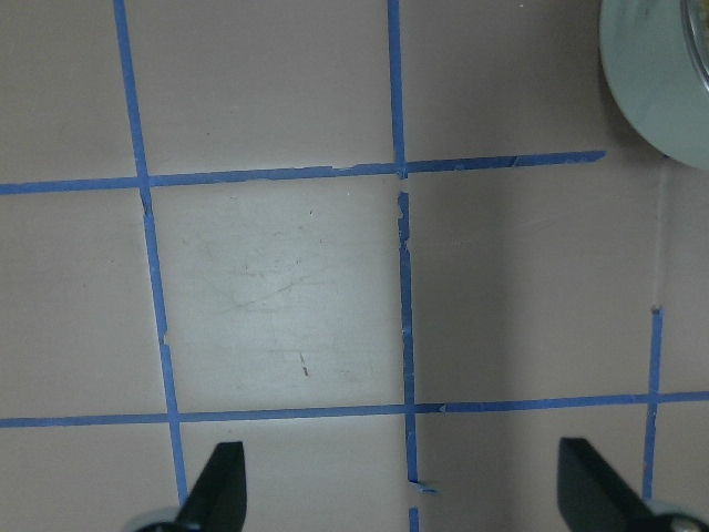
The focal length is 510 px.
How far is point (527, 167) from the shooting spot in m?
0.462

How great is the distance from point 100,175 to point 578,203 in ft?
1.440

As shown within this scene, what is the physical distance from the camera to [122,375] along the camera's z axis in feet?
1.672

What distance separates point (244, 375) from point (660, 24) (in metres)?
0.447

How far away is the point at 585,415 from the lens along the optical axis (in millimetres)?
509

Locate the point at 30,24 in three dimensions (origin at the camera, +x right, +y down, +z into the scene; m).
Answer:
(-0.288, -0.210, 0.445)

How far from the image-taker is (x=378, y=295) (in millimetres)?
488

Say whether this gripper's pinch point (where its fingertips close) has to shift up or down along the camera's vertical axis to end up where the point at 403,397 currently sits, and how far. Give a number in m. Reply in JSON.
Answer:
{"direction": "down", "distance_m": 0.073}

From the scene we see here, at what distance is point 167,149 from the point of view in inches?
18.28

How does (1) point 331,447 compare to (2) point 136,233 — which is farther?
(1) point 331,447

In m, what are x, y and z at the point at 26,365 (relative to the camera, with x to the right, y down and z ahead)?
(-0.333, 0.100, 0.510)

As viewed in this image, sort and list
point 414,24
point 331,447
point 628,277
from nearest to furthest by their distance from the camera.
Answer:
point 414,24
point 628,277
point 331,447

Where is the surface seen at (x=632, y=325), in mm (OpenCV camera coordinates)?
(261, 58, 489)

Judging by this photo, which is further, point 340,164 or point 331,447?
point 331,447

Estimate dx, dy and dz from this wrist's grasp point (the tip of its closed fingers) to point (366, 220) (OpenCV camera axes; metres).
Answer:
(-0.006, -0.100, 0.313)

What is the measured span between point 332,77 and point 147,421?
1.255 feet

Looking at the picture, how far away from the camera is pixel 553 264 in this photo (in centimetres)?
47.9

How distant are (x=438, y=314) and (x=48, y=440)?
0.419 meters

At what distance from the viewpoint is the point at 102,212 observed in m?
0.477

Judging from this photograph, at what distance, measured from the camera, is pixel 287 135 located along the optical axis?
1.509 ft

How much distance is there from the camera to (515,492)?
0.528m

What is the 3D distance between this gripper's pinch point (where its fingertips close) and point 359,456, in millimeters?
387

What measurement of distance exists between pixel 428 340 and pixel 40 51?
1.436 ft

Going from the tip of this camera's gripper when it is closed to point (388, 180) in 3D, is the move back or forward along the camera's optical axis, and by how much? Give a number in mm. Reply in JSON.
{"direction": "forward", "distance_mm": 306}

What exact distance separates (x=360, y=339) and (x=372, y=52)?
0.861 ft

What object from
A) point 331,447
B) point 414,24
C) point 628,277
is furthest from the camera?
point 331,447

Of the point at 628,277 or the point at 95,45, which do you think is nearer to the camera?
the point at 95,45
